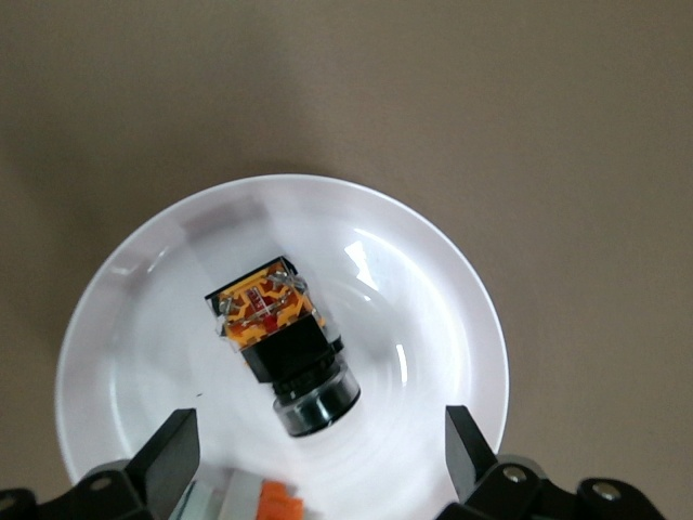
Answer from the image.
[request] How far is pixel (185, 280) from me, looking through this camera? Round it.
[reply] 17cm
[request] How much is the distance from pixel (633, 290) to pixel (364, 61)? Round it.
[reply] 17cm
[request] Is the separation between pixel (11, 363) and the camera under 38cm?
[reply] yes
